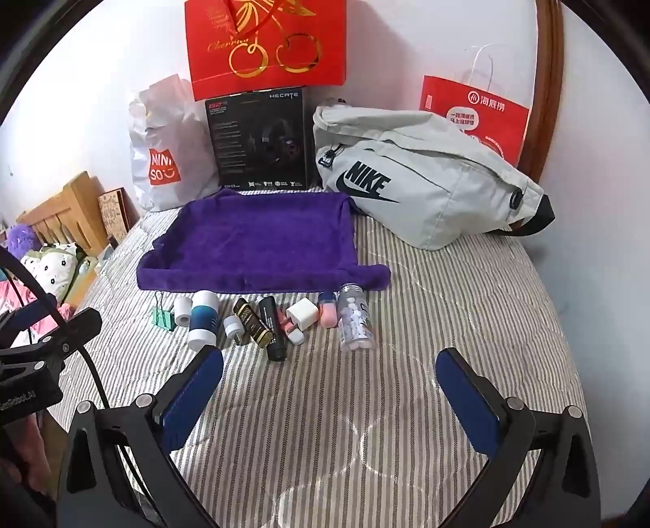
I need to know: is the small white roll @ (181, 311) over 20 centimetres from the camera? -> Yes.
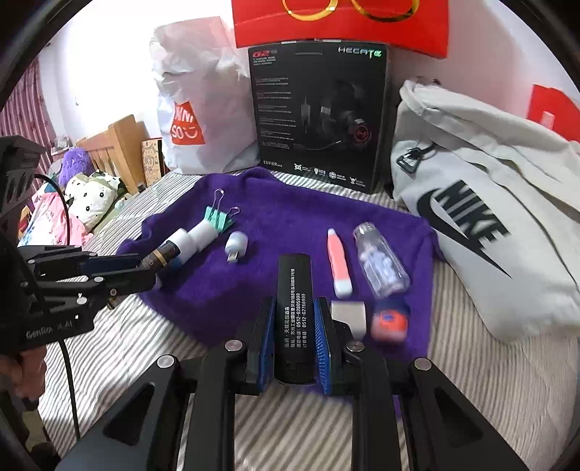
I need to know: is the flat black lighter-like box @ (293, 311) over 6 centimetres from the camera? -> Yes.
